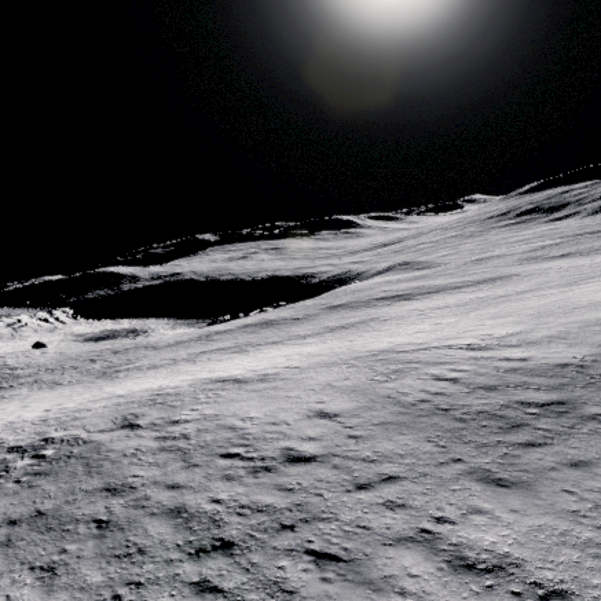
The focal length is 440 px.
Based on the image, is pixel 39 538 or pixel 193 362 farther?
pixel 193 362

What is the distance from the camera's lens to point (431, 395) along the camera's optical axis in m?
15.1

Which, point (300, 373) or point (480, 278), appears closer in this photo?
point (300, 373)

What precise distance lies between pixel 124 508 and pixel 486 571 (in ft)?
27.5

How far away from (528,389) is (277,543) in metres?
9.61

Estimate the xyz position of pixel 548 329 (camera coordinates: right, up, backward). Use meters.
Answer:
(11.39, -1.43, -21.04)

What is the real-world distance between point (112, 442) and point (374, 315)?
34549 mm

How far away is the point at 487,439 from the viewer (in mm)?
11493

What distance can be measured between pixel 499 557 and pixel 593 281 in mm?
35487

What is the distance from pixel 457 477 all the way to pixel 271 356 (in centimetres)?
2200

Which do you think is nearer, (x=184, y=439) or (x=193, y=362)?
(x=184, y=439)

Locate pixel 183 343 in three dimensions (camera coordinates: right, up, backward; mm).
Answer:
(-14769, -5534, -54146)

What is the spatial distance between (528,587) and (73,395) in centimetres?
3200

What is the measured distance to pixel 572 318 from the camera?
22374mm

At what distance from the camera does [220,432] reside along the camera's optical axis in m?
14.8

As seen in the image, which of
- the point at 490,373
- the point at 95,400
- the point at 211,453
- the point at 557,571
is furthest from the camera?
the point at 95,400

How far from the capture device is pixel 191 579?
800 cm

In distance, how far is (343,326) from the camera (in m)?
43.3

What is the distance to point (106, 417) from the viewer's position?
19204 mm

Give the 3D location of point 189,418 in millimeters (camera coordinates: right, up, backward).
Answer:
(-4417, -4708, -16884)

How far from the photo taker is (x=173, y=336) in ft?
209

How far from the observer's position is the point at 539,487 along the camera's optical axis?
9217 mm

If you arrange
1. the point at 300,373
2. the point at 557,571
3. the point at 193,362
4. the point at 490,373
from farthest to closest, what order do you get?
the point at 193,362
the point at 300,373
the point at 490,373
the point at 557,571
